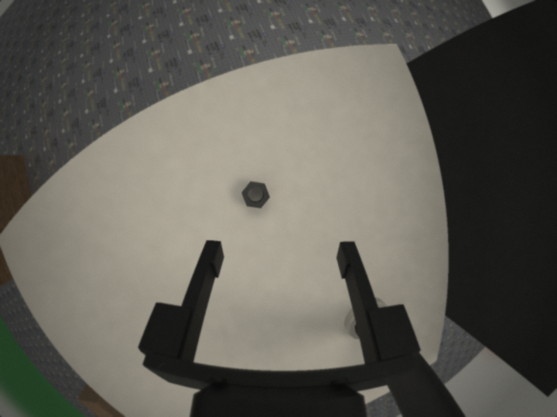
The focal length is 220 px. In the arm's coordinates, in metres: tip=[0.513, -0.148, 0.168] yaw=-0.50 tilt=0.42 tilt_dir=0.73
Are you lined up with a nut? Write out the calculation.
Nut: at (260, 202)
Where the gripper would land: (261, 204)
Gap right in the picture ≈ -0.002 m
Gap up in the picture ≈ 0.001 m
Picture right, in the arm's axes = (cos(yaw), sin(yaw)) = (cos(-0.50), sin(-0.50)) = (0.878, -0.479)
Picture up, in the arm's axes = (-sin(yaw), cos(yaw)) = (0.479, 0.878)
Move = gap right * picture right + gap up * picture up = -0.002 * (0.878, -0.479) + 0.001 * (0.479, 0.878) = (-0.001, 0.002) m
Goal = tip + move = (0.513, -0.148) + (-0.001, 0.002) = (0.512, -0.146) m
Length of the move = sqrt((-0.001)^2 + 0.002^2) = 0.002 m
Lined up (within 0.02 m)? 0.002 < 0.02, so yes
